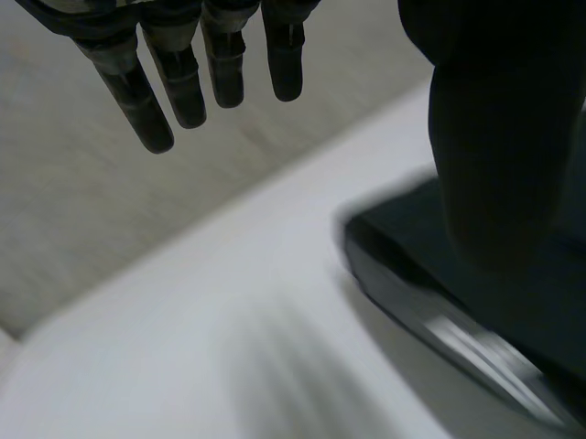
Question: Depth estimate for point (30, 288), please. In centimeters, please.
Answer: 66.0 cm

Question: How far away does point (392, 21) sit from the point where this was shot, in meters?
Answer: 0.810 m

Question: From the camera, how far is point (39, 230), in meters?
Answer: 0.639 m

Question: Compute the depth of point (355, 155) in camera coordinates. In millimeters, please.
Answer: 702 mm

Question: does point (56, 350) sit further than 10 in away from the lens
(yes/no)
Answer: Yes

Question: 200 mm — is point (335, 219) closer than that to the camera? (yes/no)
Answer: No

